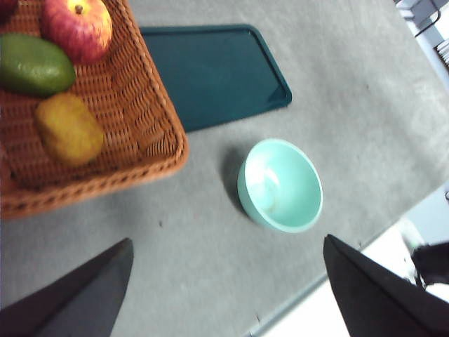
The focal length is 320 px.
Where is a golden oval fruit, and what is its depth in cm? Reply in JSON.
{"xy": [69, 130], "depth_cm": 29.6}
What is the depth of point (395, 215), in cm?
57.6
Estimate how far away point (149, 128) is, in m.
0.365
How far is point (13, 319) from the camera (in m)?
0.072
